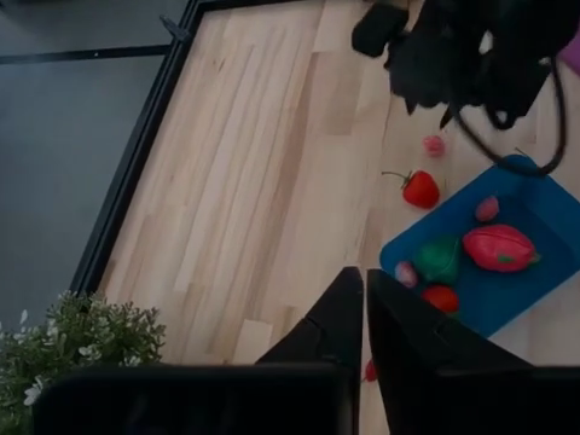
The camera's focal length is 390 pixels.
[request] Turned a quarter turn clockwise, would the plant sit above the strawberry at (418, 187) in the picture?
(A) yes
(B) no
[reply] (A)
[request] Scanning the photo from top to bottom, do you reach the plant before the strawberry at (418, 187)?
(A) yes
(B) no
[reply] (B)
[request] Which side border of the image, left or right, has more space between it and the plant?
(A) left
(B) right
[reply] (B)
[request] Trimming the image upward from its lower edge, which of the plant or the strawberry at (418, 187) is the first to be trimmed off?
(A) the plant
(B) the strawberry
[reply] (A)
